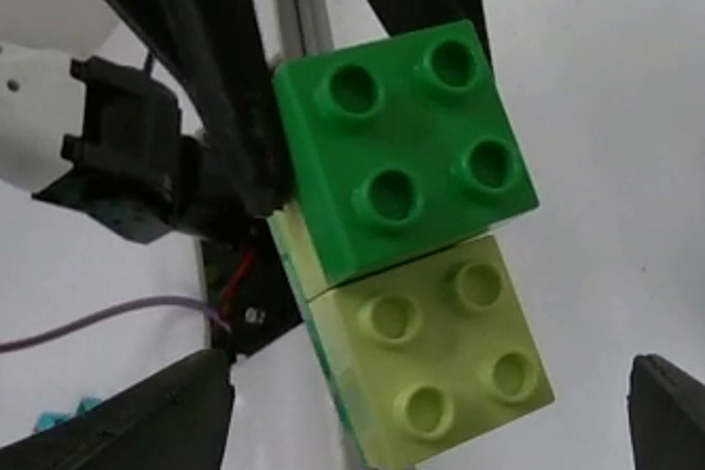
Q1. Suppose the gripper picks items starting from the bottom of the frame and working up. Which of the lime brick at column 432, row 365 or the dark green lego at column 405, row 153 does it pick first? Format: JSON
A1. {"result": "the lime brick"}

Q2. Looking from the bottom of the picture upward, is the lime brick at column 432, row 365 seen later than the dark green lego at column 405, row 153? Format: JSON
A2. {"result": "no"}

